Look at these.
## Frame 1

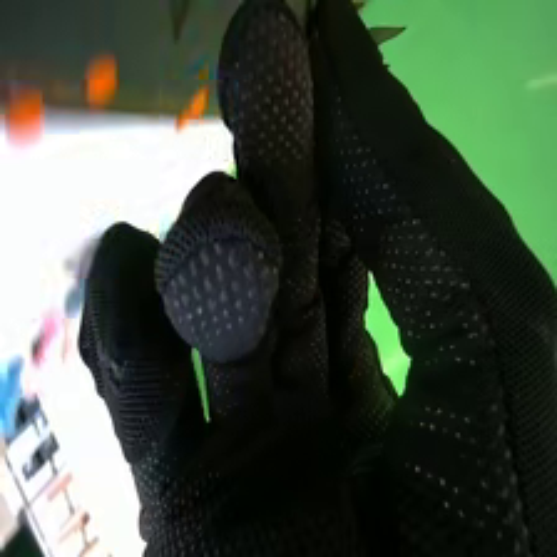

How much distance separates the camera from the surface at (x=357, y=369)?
About 4.0 inches.
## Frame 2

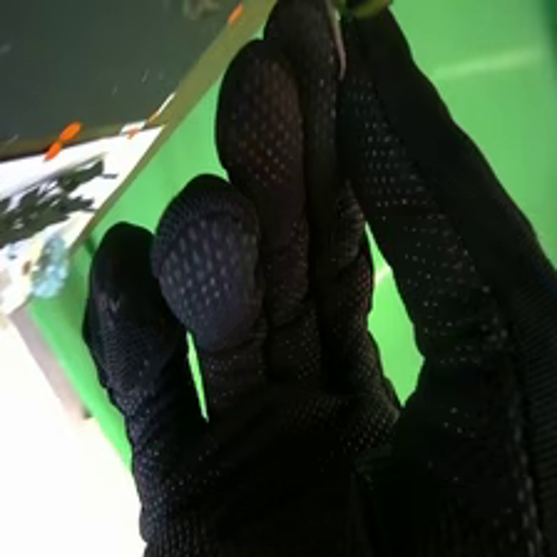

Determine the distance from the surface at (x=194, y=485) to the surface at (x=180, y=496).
About 0.2 inches.
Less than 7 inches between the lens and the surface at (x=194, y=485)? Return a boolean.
True
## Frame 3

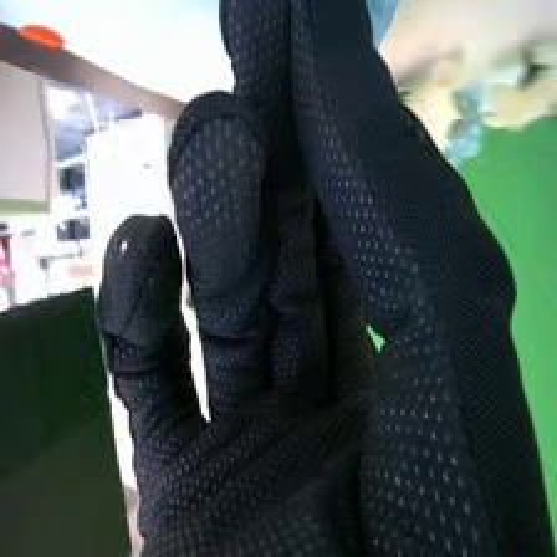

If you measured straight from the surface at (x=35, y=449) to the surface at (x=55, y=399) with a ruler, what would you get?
About 2.1 inches.
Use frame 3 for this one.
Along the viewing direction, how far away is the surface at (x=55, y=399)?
About 18.2 inches.
